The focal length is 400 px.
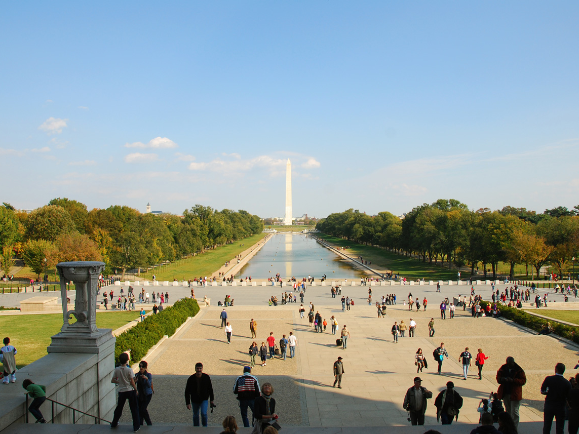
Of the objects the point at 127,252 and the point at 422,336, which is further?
the point at 127,252

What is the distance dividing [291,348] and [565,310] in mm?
24472

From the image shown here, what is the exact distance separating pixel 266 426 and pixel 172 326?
17596 millimetres

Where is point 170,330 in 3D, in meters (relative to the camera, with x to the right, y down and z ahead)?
(-6.56, 6.33, 22.23)

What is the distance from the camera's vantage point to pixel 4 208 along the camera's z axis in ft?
188

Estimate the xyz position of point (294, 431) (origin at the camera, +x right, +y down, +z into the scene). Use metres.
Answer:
(0.08, 3.56, 6.59)

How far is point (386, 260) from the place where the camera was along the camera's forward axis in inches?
3031

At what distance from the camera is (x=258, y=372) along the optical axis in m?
16.3

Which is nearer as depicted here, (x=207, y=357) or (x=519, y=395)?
(x=519, y=395)

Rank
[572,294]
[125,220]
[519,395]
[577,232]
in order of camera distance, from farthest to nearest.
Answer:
[125,220], [577,232], [572,294], [519,395]

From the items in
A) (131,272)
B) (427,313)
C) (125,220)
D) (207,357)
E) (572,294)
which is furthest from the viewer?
(125,220)

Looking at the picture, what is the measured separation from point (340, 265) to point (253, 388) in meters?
65.2

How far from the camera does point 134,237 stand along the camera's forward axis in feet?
171

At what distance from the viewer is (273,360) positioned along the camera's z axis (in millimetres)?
17856

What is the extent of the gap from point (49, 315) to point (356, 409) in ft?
81.6

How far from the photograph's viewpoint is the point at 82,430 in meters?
6.59

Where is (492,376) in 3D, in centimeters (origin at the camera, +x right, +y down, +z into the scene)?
(790, 621, 1518)

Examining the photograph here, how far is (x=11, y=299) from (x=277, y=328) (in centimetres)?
2608

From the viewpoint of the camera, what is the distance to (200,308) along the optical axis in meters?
31.0

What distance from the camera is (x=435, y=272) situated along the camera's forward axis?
5821cm

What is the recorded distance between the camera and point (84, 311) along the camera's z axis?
8238 millimetres

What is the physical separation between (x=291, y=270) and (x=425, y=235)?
74.1 ft

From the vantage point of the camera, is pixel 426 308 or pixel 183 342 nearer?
pixel 183 342
